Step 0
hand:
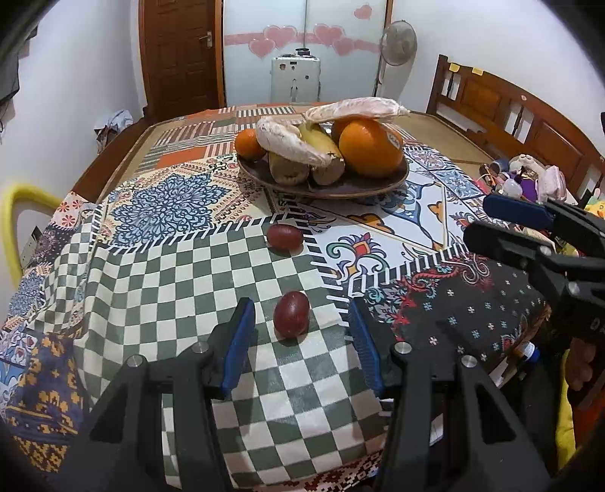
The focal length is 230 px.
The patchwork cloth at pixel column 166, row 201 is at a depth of 21.9cm.
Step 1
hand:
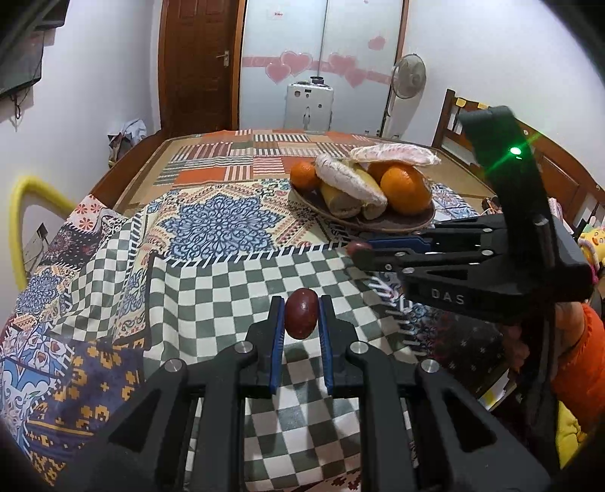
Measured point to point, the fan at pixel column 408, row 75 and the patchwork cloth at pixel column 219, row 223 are 190.8cm apart.
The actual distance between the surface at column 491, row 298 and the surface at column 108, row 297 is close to 30.4cm.
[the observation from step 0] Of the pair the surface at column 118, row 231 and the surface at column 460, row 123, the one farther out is the surface at column 460, row 123.
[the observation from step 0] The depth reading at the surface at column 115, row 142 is 60.5cm.
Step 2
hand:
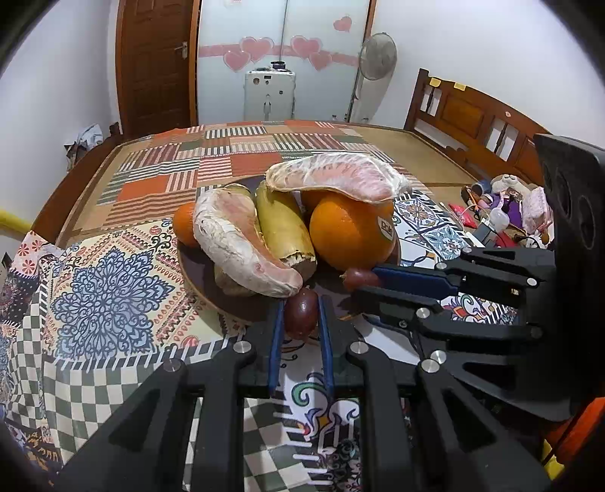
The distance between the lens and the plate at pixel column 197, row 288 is 14.3cm.
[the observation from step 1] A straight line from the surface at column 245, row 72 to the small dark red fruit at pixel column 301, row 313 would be 213.2cm long.
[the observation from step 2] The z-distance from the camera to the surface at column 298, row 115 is 188.9cm.
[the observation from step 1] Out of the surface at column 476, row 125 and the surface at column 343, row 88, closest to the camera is the surface at column 476, row 125.
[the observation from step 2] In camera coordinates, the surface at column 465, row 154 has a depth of 106.0cm.
